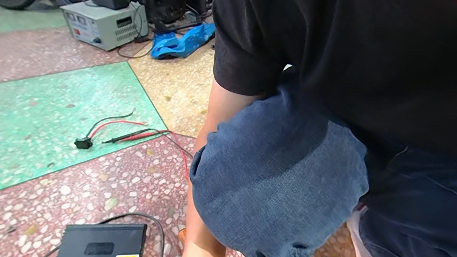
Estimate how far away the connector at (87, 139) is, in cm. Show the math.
Edges: (78, 148), (141, 122)
True size ≈ 20.7 cm
Size in pixels = √((141 - 78)² + (148 - 122)²) = 68 px
Focal length ≈ 220 px
Depth = focal length × true size / size in pixels = 220 × 20.7 / 68 = 67.0 cm
